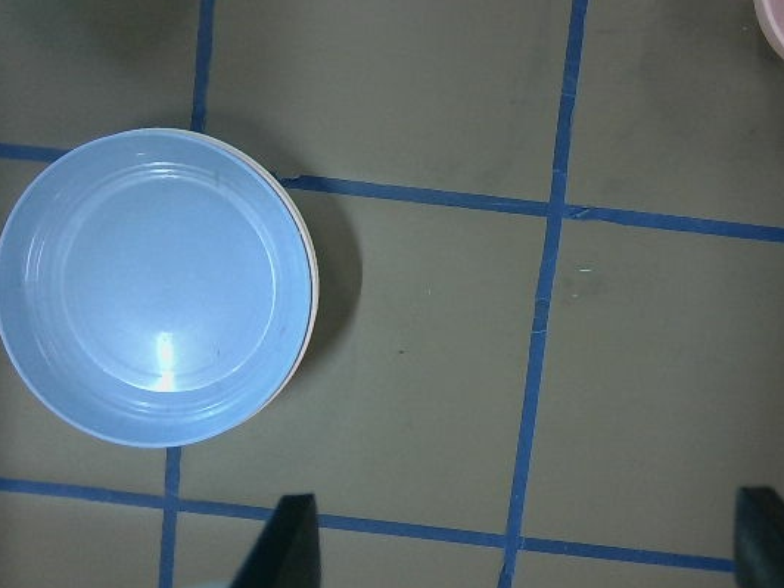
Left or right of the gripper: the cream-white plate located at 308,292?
left
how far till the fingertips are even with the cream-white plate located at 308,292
~28.9 cm
